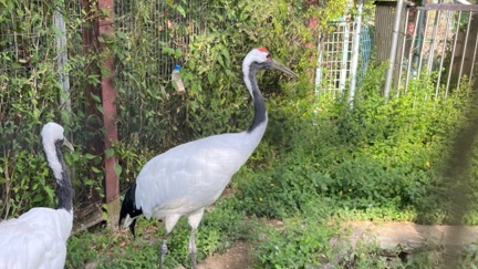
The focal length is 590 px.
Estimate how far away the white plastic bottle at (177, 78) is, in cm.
548.4
